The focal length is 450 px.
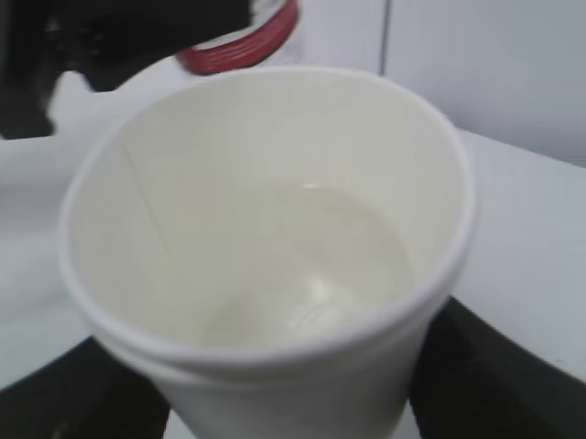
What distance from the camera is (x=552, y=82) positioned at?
1.048 ft

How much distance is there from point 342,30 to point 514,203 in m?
0.243

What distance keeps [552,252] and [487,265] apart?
0.119ft

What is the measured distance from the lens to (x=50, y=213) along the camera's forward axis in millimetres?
325

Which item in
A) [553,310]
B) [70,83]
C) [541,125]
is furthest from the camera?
[70,83]

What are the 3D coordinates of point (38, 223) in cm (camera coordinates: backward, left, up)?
(-31.7, 17.9, -1.4)

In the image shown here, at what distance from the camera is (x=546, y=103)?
330 millimetres

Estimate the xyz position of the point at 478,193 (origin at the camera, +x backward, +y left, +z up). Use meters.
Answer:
(-0.293, -0.119, 0.006)

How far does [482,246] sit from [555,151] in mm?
140

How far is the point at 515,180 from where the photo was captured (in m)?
0.299

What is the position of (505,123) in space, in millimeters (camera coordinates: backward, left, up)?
(-360, -168, 63)

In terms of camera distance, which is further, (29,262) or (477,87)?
(477,87)

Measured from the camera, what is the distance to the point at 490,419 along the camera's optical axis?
0.244ft

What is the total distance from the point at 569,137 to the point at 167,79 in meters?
0.410

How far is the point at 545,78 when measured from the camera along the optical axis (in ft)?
1.056

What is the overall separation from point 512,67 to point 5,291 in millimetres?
370

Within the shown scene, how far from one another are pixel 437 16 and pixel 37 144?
14.59 inches

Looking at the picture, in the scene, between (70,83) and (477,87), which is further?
(70,83)

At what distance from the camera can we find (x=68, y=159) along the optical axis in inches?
15.34

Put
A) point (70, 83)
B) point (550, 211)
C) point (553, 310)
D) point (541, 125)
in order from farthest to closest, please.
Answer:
point (70, 83), point (541, 125), point (550, 211), point (553, 310)

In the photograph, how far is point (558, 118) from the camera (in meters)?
0.328

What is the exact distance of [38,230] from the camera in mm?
310

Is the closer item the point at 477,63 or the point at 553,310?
the point at 553,310
